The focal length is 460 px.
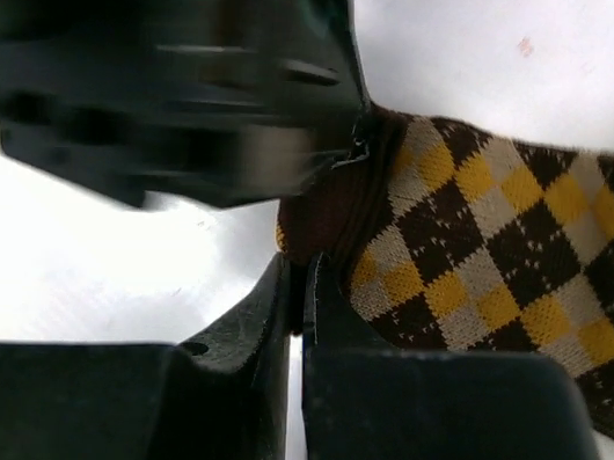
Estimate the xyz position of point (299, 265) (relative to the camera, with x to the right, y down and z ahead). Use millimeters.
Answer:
(-2, 10, 134)

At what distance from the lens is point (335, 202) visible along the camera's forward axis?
6.12 inches

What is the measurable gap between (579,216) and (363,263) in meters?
0.069

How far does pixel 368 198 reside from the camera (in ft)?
0.504

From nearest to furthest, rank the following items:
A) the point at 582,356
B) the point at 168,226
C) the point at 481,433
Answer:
1. the point at 481,433
2. the point at 582,356
3. the point at 168,226

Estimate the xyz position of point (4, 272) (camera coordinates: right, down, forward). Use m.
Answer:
(-0.120, 0.017, 0.182)

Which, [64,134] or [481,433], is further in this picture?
[64,134]

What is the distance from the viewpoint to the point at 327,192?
0.511 feet

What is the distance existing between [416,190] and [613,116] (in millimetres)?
68

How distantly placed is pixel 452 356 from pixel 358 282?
0.119 m

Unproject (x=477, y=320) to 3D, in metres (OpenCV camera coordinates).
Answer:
(0.053, 0.028, 0.141)

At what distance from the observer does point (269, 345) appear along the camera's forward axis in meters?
0.078

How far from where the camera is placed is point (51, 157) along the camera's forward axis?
6.9 cm

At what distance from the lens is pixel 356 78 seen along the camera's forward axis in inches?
4.48

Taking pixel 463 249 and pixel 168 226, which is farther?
pixel 168 226

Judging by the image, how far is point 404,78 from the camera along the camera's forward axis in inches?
6.17

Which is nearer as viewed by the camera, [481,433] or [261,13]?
[481,433]

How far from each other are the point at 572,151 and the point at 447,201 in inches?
1.65

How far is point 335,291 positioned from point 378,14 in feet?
0.353

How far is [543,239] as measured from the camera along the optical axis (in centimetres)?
13.9

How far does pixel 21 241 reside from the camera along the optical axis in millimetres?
182

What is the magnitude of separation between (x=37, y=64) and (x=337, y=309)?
0.068m

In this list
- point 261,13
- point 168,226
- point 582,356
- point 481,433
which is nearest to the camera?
point 481,433
